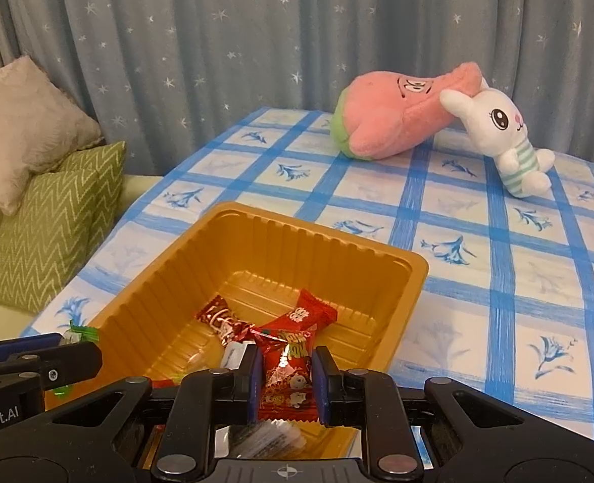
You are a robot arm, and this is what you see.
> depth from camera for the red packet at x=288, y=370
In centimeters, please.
13.1 centimeters
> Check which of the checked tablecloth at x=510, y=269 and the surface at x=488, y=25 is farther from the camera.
the surface at x=488, y=25
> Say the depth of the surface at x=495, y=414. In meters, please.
0.070 meters
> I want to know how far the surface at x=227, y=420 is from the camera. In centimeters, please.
8.6 centimeters
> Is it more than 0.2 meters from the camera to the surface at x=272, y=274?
yes
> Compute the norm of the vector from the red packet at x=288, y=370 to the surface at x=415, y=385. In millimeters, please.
192 millimeters
